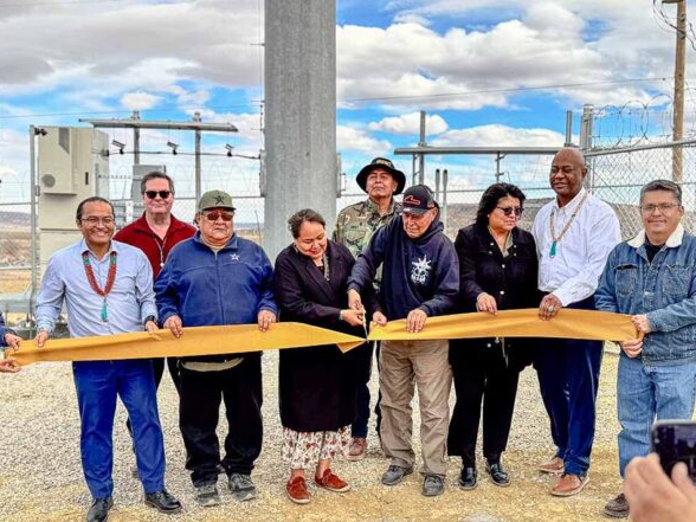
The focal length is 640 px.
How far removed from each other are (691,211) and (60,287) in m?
8.13

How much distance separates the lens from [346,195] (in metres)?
11.4

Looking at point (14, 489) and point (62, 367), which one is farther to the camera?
point (62, 367)

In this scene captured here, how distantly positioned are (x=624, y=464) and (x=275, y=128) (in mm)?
6196

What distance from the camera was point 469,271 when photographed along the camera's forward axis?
4.76 metres

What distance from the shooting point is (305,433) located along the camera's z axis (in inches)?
183

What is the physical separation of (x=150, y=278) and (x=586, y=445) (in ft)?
11.2

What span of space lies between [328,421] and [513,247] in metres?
1.87

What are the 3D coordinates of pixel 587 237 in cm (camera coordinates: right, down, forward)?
(175, -17, 461)

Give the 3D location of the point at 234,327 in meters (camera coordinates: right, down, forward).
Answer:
(-0.79, 0.46, 4.51)

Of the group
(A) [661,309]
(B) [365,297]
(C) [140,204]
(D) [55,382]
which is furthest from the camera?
(C) [140,204]

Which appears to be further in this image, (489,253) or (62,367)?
(62,367)

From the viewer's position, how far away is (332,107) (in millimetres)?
8950

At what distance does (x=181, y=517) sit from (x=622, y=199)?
6948mm

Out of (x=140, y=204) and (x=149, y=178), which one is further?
(x=140, y=204)

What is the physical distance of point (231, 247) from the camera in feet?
15.0

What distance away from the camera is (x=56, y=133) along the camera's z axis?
1052 cm

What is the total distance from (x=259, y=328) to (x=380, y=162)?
67.9 inches

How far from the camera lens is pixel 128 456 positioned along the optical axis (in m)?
5.67

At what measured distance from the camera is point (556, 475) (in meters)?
5.06

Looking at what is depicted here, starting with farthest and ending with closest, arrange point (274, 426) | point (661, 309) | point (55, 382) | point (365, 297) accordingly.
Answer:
point (55, 382), point (274, 426), point (365, 297), point (661, 309)

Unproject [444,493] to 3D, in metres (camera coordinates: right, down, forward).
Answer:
(0.72, 1.72, 4.72)

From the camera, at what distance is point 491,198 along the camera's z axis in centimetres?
466
